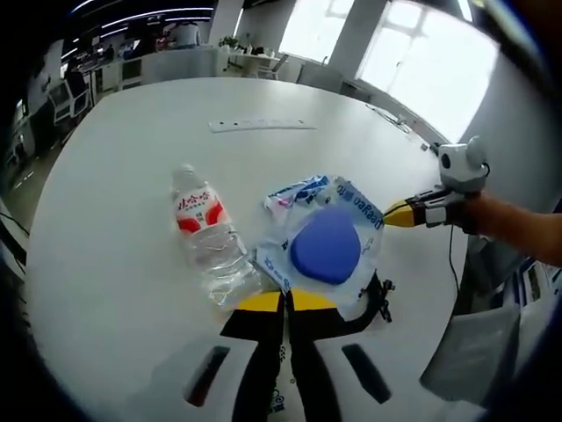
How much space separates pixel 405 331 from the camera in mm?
175

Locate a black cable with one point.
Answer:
(377, 294)

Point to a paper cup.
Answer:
(276, 406)

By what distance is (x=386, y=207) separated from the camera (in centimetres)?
33.8

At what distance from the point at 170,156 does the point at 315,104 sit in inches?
25.55

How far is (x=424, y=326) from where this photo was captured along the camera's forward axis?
182mm

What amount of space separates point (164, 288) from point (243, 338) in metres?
0.14

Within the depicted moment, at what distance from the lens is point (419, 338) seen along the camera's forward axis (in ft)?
0.55

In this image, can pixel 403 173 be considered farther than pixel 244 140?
Yes

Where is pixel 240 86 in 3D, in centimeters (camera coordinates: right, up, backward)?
(-18.8, 50.2, -62.1)

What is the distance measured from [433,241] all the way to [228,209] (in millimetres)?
428

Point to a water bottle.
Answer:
[207, 236]

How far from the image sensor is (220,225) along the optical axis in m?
0.15

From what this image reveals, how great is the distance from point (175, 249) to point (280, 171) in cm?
20.6

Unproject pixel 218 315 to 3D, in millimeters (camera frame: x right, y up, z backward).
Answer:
(-65, -100, -147)

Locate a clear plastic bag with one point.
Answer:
(327,239)

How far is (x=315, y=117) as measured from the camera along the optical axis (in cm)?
56.0

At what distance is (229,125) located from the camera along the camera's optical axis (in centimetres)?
37.5

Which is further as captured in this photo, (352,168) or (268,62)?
(268,62)

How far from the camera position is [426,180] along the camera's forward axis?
55.3cm

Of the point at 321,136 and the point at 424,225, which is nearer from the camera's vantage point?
the point at 424,225
